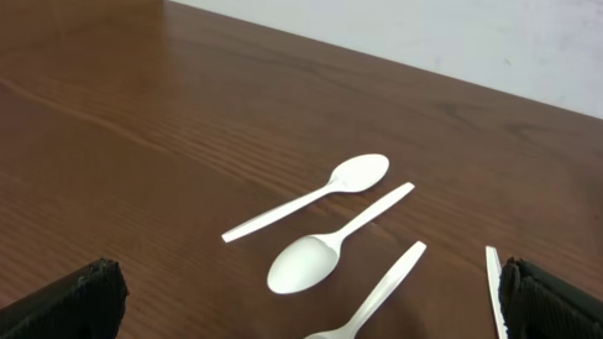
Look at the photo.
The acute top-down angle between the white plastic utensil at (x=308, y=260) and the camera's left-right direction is 41°.
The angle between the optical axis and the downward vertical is 50°.
